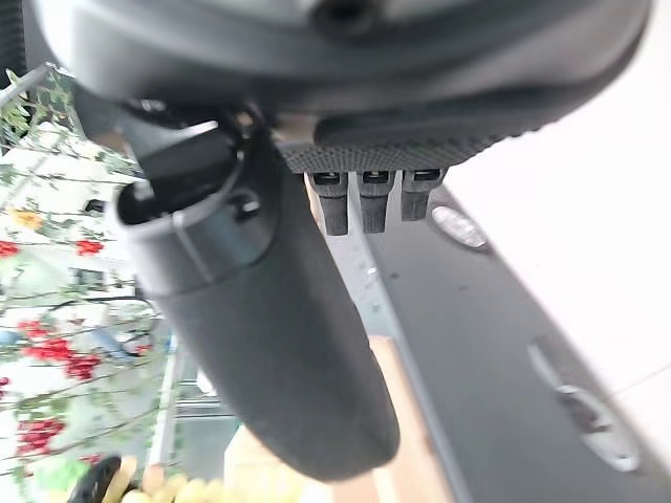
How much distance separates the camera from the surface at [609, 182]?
Approx. 55.5 cm
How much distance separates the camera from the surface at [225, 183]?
Approx. 5.1 cm
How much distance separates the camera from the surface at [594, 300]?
Approx. 54.5 cm
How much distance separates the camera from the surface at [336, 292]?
Approx. 6.7 cm
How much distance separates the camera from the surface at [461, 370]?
Approx. 38.9 cm
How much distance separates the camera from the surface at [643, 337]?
Approx. 47.5 cm
